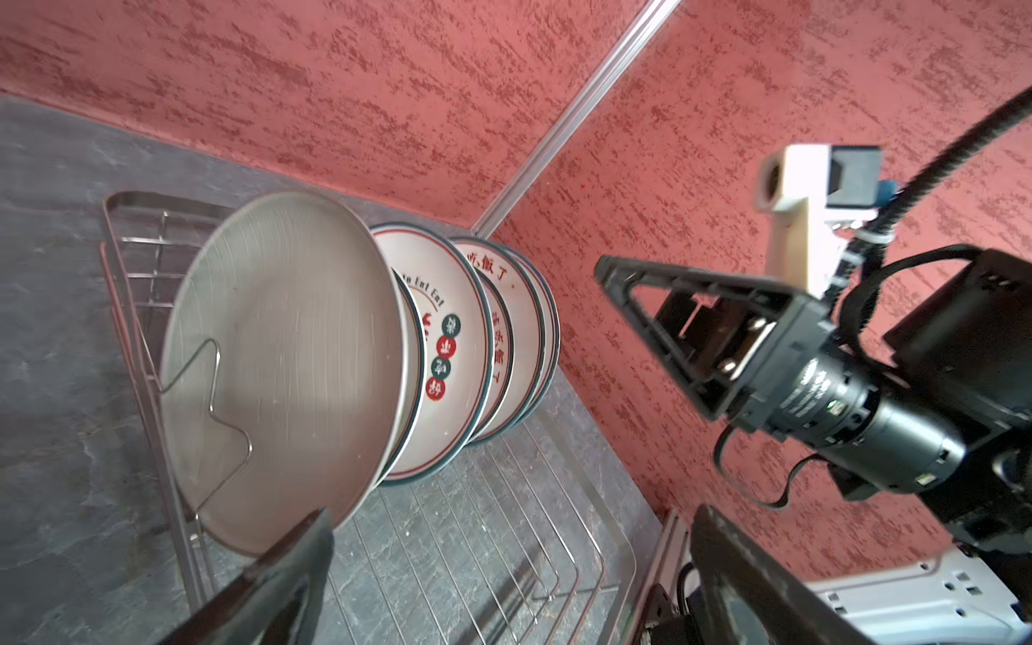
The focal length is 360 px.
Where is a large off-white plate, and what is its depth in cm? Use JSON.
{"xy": [442, 280], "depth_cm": 29.4}
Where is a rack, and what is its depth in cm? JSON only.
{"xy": [485, 554], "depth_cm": 37.7}
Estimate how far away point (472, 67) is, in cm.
58.9
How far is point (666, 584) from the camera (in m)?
0.548
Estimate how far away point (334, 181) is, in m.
0.609
